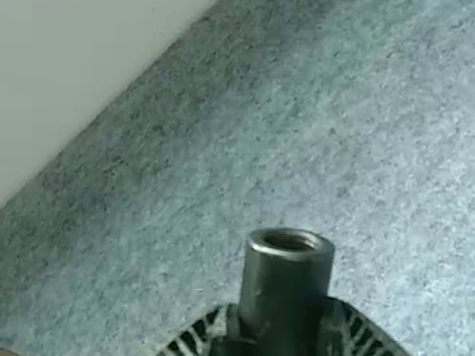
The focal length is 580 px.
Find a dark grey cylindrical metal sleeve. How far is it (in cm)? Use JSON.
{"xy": [289, 261], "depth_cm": 10.9}
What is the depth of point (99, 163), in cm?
36.8
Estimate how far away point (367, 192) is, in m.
0.250
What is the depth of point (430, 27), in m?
0.280
